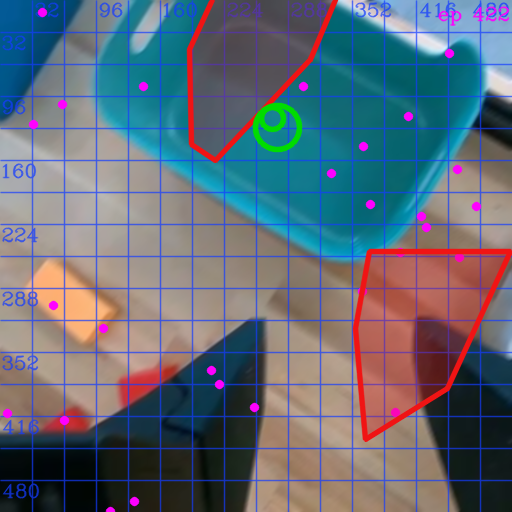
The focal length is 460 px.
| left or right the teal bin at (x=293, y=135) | left |
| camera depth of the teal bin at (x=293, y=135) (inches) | 13.2 |
